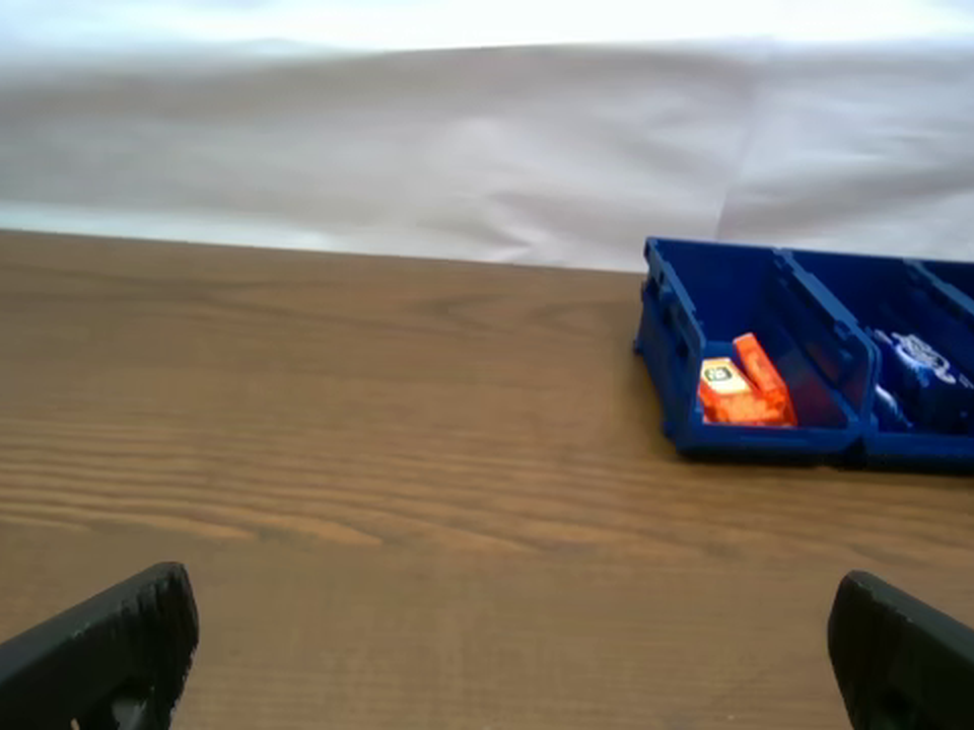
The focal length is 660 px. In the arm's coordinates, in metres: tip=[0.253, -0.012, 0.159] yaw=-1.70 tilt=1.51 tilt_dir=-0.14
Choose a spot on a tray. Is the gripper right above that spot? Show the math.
Tray: pixel (676, 386)
Where the gripper would land: below the picture
Gap right in the picture ~ 0.104 m
Gap up in the picture ~ 0.282 m
Picture right, in the arm's axes = (cos(yaw), sin(yaw)) = (cos(-1.70), sin(-1.70)) = (-0.129, -0.992)
Picture up, in the arm's axes = (-sin(yaw), cos(yaw)) = (0.992, -0.129)
Move = gap right * picture right + gap up * picture up = 0.104 * (-0.129, -0.992) + 0.282 * (0.992, -0.129) = (0.266, -0.140) m
Goal = tip + move = (0.253, -0.012) + (0.266, -0.140) = (0.519, -0.152) m
Distance to move = sqrt(0.266**2 + (-0.140)**2) = 0.301 m
Lined up (within 0.02 m)? 0.301 >= 0.02, so no
